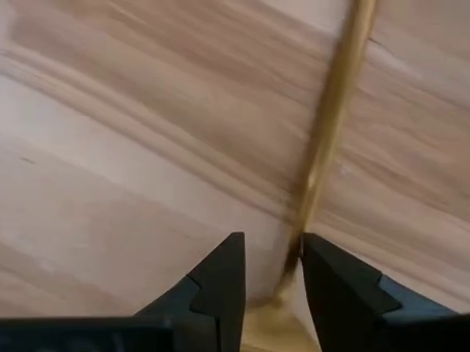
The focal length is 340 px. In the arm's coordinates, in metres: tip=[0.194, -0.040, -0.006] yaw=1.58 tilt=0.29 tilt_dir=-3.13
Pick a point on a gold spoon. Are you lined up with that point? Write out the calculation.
Gold spoon: at (279, 349)
Going straight down, the gripper lands at: (276, 238)
Offset right in the image ≈ 0.002 m
Offset up in the image ≈ -0.040 m
Image right, in the arm's axes = (cos(yaw), sin(yaw)) = (cos(1.58), sin(1.58)) = (-0.009, 1.000)
Image up, in the arm's axes = (-sin(yaw), cos(yaw)) = (-1.000, -0.009)
Move = offset right * image right + offset up * image up = 0.002 * (-0.009, 1.000) + (-0.040) * (-1.000, -0.009) = (0.040, 0.002) m
New position = tip + move = (0.194, -0.040) + (0.040, 0.002) = (0.234, -0.038) m
Distance to move = sqrt(0.040^2 + 0.002^2) = 0.040 m
Lined up (within 0.02 m)? 0.040 >= 0.02, so no
